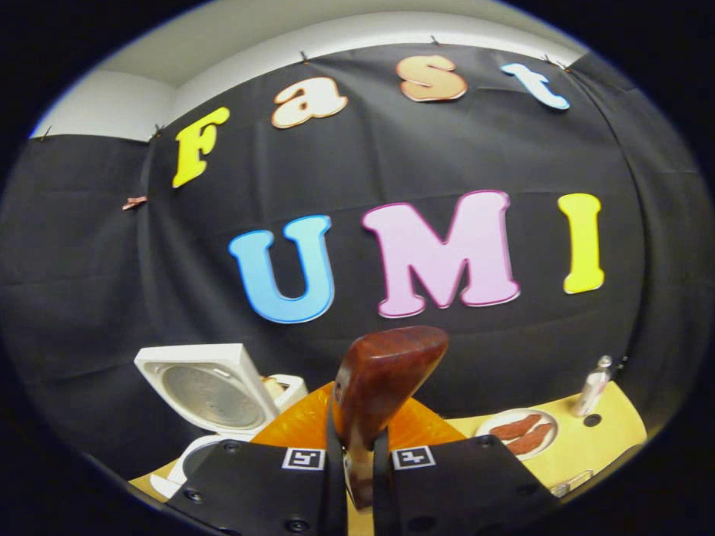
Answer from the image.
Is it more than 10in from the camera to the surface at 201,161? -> yes
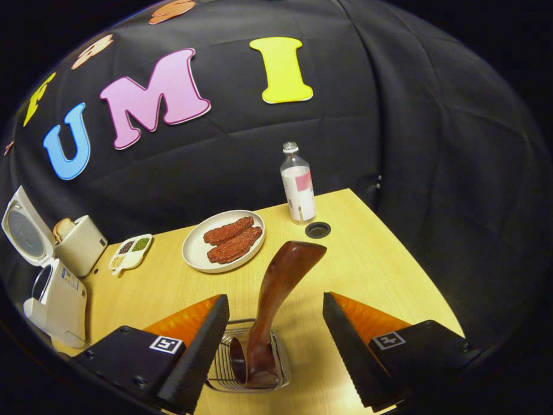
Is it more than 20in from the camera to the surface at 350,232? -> no
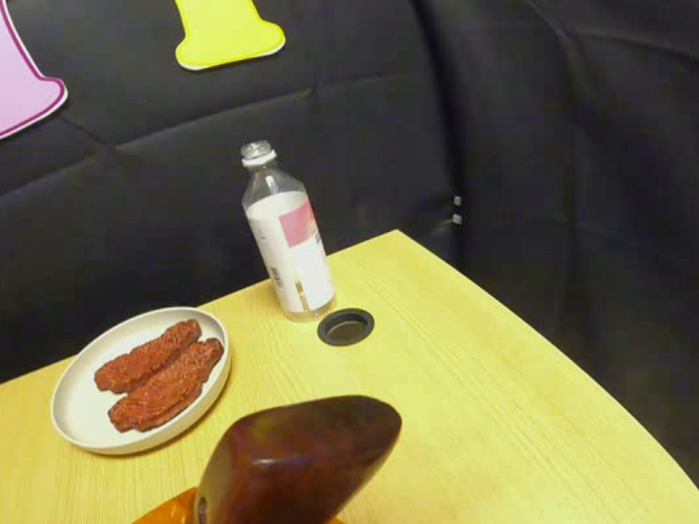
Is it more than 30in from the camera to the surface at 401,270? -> no
